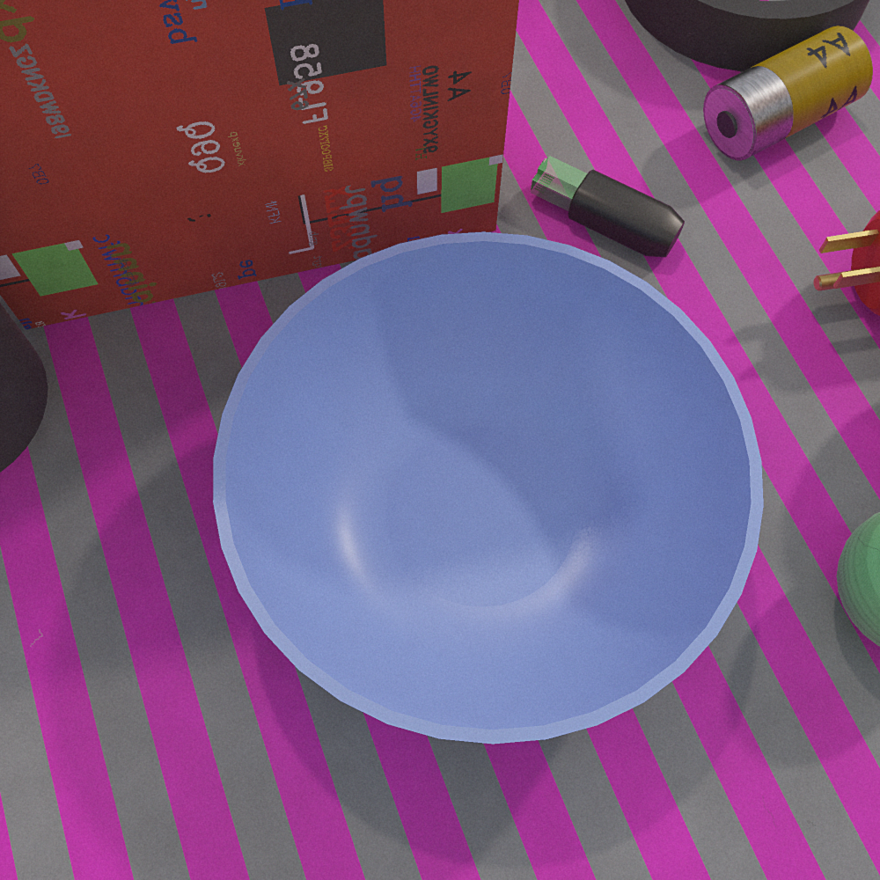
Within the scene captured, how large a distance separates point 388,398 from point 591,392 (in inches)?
2.32

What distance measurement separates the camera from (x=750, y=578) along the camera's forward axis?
0.907ft

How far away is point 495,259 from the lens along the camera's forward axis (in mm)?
274

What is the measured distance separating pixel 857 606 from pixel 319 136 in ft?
0.608

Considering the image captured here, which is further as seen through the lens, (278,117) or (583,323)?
(583,323)

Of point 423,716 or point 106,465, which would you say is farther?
point 106,465

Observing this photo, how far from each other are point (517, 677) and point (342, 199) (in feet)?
0.473

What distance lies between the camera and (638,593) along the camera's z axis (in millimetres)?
259

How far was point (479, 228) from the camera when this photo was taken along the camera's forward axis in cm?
31.9

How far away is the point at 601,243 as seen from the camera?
32.2 centimetres

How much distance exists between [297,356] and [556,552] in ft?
0.294

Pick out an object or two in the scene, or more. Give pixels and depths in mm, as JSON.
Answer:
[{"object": "bowl", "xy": [487, 487], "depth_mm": 283}]

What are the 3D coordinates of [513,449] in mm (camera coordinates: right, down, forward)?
(21, 3, 287)

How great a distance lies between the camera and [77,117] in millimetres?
235

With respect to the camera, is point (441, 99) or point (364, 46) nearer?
point (364, 46)

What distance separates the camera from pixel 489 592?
0.270m

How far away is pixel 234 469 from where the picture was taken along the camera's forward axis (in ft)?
0.807

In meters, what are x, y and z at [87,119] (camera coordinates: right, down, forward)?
(-0.085, -0.077, 0.237)
